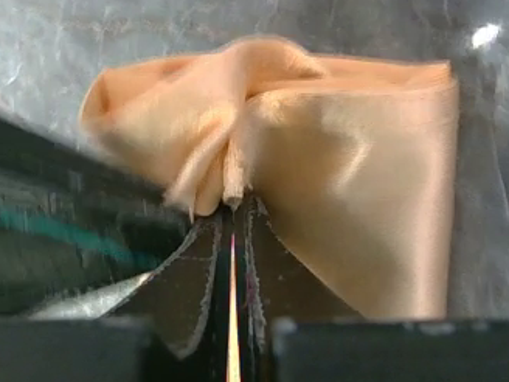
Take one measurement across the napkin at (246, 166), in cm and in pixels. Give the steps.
Real size ≈ 7.4 cm
Opposite edges: (97, 144), (453, 197)
Apparent size = sqrt((453 - 97)^2 + (197 - 144)^2) = 360 px
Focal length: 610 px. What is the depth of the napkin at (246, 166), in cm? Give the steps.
Depth = focal length * real size / apparent size = 610 * 7.4 / 360 = 12.5 cm
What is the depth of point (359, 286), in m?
0.129
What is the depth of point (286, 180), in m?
0.128
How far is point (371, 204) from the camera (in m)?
0.124
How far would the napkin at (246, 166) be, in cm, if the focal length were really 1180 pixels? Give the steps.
Depth = focal length * real size / apparent size = 1180 * 7.4 / 360 = 24.3 cm
